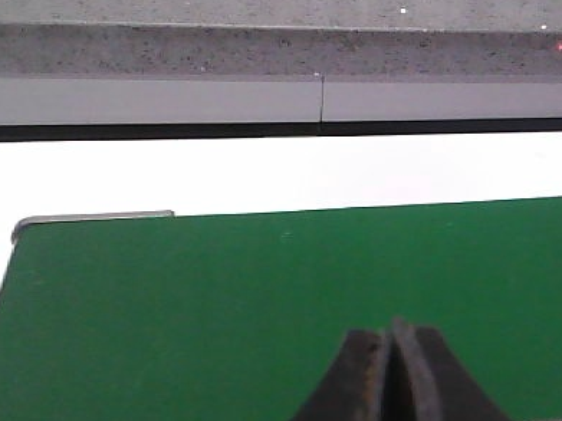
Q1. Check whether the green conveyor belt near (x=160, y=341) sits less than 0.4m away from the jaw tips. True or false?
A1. true

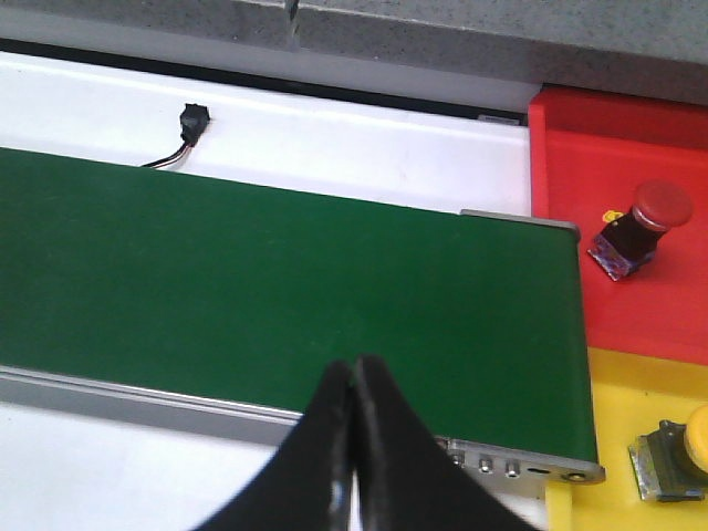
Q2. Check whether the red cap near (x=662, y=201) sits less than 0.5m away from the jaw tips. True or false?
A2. true

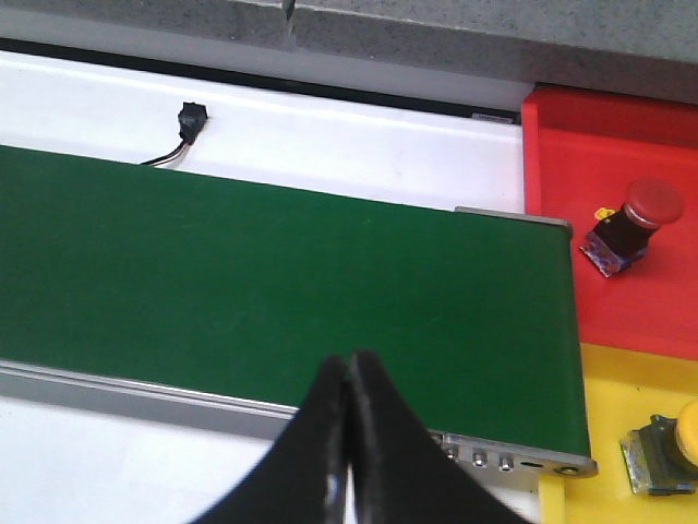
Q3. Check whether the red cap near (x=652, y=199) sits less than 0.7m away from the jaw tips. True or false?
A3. true

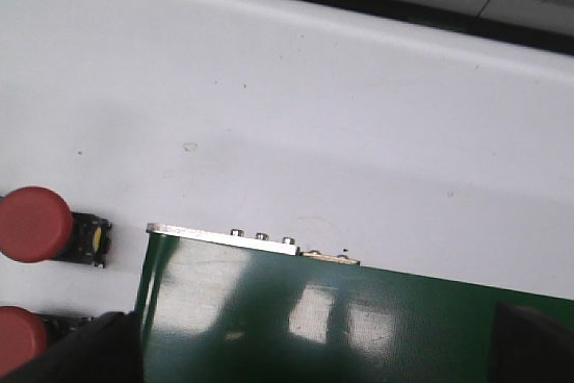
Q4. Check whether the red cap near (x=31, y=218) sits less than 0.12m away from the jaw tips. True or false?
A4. false

